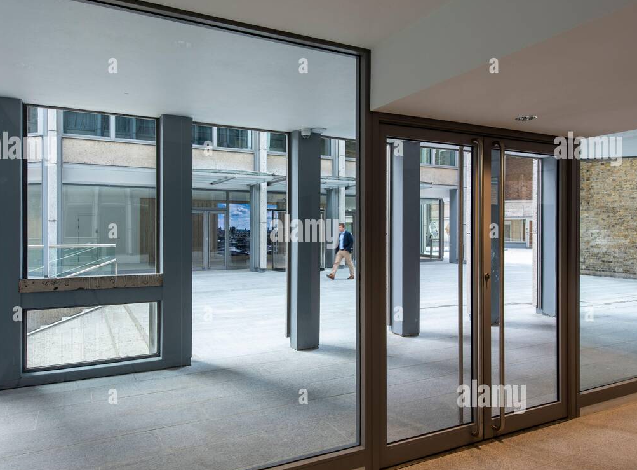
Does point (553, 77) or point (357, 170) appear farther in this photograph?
point (357, 170)

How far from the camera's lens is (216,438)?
3.17 m

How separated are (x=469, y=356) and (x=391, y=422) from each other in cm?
84

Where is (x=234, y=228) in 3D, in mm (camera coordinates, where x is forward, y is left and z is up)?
(3372, 581, 45)

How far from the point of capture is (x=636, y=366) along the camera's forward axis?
16.8 feet

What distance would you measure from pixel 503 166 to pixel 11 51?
3604 millimetres

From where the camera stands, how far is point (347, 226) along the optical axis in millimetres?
3573

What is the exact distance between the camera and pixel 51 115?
3.26 meters

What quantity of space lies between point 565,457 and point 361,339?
1766 millimetres

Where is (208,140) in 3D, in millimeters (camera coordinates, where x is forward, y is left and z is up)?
(3405, 757, 646)

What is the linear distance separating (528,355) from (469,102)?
7.42 ft

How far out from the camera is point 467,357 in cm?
388

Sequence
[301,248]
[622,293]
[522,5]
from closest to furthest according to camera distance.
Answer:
[522,5] → [301,248] → [622,293]

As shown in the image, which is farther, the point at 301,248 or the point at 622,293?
the point at 622,293

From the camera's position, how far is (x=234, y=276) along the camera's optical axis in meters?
3.38

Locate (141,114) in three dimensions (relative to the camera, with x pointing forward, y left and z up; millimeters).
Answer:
(3386, 1214, 821)

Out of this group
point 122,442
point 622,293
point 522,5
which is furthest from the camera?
point 622,293

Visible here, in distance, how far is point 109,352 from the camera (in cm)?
344

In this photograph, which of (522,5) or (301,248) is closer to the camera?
(522,5)

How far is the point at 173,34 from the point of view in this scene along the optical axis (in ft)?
10.2

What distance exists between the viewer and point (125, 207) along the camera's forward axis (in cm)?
325

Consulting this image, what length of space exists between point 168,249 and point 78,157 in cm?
81

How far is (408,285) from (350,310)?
0.76 metres
